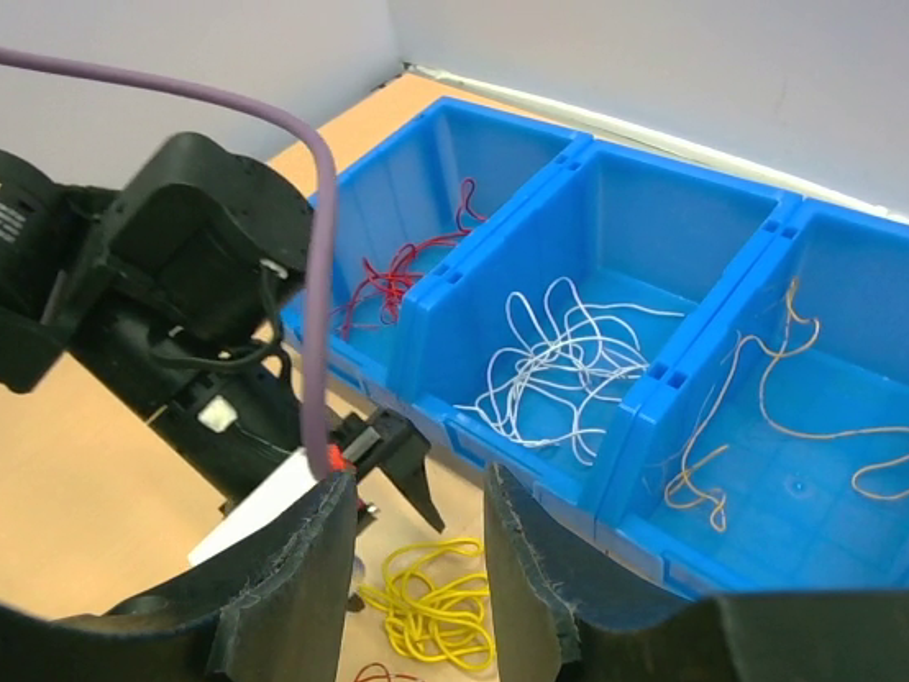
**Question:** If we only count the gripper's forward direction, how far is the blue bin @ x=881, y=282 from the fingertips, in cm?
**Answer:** Around 22.0 cm

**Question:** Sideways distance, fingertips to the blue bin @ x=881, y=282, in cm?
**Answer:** Right 27.3 cm

